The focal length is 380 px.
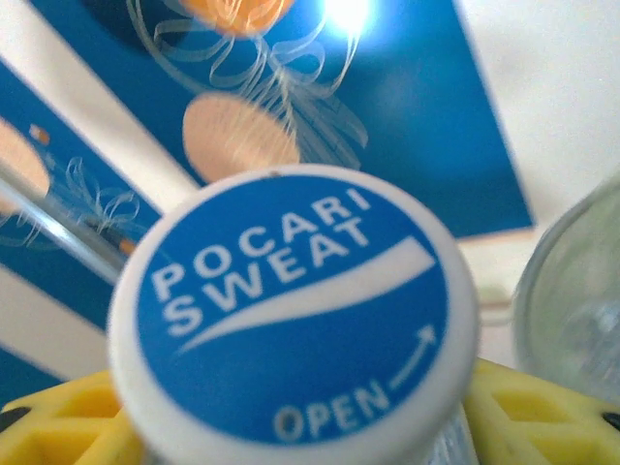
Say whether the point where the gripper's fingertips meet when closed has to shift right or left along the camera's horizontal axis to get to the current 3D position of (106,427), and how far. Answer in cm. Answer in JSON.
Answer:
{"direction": "left", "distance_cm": 3.3}

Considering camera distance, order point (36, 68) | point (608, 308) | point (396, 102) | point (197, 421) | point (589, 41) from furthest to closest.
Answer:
point (36, 68), point (396, 102), point (589, 41), point (608, 308), point (197, 421)

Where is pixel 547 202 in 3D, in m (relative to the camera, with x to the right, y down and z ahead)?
(0.259, -0.032, 0.408)

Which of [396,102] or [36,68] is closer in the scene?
[396,102]

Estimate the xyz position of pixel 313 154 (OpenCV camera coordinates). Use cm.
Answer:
(0.6, -9.5, 46.5)

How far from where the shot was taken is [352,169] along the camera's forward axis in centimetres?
46.2

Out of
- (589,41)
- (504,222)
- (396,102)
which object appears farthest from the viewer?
(504,222)

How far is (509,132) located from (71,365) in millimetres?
861

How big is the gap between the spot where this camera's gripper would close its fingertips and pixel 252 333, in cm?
4.4

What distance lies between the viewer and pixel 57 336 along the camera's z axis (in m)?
0.75

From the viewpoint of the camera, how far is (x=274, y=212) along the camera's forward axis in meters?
0.07

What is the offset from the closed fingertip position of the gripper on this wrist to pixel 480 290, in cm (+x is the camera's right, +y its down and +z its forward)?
(24.5, 4.9, 44.9)

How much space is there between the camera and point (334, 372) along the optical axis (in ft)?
0.17

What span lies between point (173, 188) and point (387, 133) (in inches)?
14.09

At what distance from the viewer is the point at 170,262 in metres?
0.07

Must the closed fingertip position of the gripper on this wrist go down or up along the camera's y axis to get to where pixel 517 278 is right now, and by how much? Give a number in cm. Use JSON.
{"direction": "down", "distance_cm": 2.8}

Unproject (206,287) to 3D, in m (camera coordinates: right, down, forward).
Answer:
(-0.016, 0.009, 0.061)

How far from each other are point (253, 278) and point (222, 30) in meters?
0.40

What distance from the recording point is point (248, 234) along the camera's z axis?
2.61 inches

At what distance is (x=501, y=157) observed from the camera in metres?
0.39

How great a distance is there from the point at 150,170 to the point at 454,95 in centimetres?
44.9

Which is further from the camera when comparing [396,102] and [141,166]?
[141,166]

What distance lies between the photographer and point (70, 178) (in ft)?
2.24

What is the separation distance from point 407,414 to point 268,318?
0.90 inches

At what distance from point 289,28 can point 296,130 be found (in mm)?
112

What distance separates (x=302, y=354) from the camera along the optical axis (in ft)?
0.18

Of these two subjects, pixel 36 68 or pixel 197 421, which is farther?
pixel 36 68
